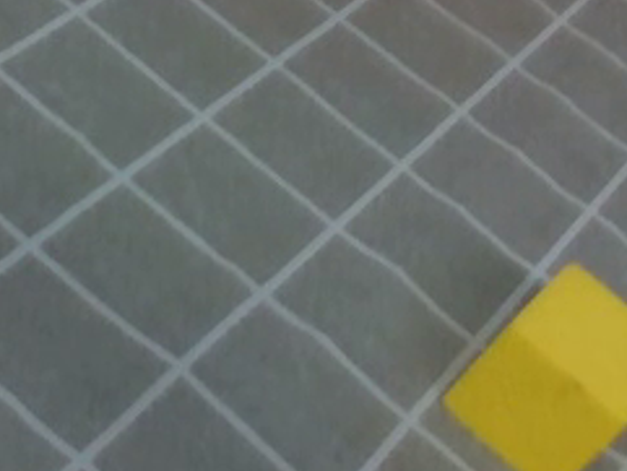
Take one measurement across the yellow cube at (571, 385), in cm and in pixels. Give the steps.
True size ~ 3.4 cm
Endpoints: (508, 328), (620, 430)
Size in the image = sqrt((620 - 508)**2 + (430 - 328)**2) = 151 px
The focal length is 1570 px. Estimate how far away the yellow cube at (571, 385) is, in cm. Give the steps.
Depth = focal length * true size / size in the image = 1570 * 3.4 / 151 = 35.4 cm
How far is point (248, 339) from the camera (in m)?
0.396
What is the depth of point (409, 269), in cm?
43.4
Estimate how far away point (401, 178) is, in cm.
45.8
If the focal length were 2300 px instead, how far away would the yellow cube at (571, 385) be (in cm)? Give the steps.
Depth = focal length * true size / size in the image = 2300 * 3.4 / 151 = 51.8 cm
